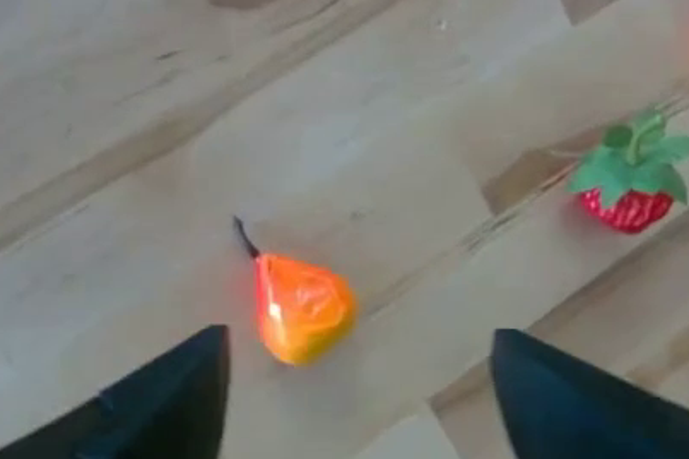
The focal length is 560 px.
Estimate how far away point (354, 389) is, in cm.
20.1
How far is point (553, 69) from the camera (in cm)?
20.9
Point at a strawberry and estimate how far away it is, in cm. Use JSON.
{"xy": [630, 185], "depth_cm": 18.9}
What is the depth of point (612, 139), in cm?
19.4
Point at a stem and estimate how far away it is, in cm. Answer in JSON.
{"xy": [247, 242], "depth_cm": 18.6}
